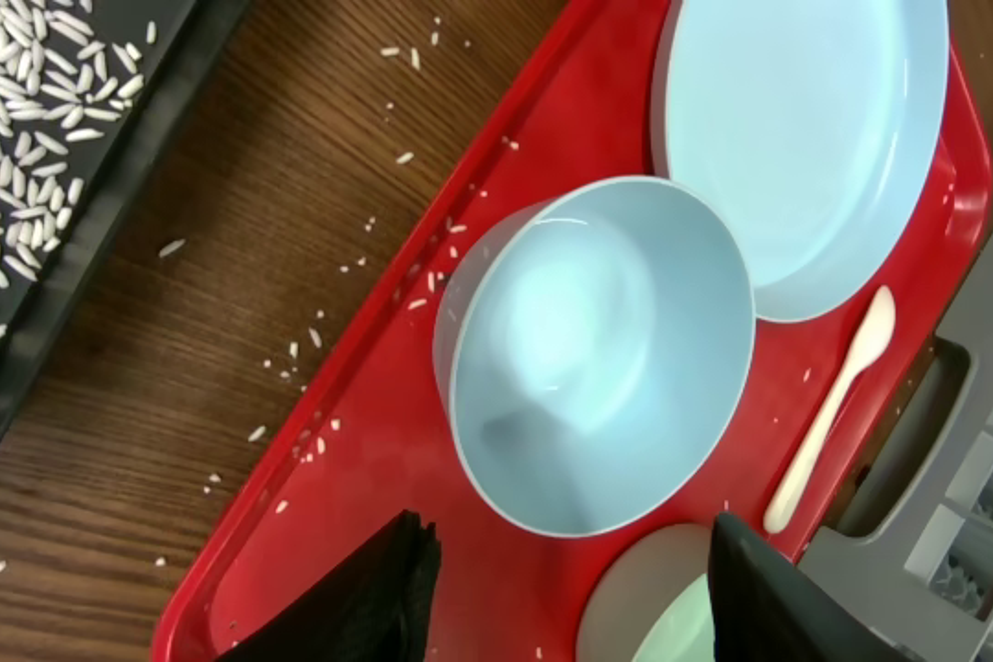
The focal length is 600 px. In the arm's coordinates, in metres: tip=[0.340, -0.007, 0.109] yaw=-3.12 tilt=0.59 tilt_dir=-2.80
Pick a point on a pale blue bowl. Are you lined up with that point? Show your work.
Pale blue bowl: at (600, 350)
Spot straight below the gripper: (370, 347)
Gap right in the picture ≈ 0.090 m
Gap up in the picture ≈ -0.015 m
Picture right, in the arm's axes = (cos(yaw), sin(yaw)) = (cos(-3.12), sin(-3.12)) = (-1.000, -0.022)
Picture up, in the arm's axes = (-sin(yaw), cos(yaw)) = (0.022, -1.000)
Move = gap right × picture right + gap up × picture up = 0.090 × (-1.000, -0.022) + (-0.015) × (0.022, -1.000) = (-0.090, 0.013) m
New position = tip + move = (0.340, -0.007) + (-0.090, 0.013) = (0.250, 0.006) m
Distance to move = √((-0.090)² + 0.013²) = 0.091 m
Lined up (within 0.02 m)? 0.091 ≥ 0.02, so no
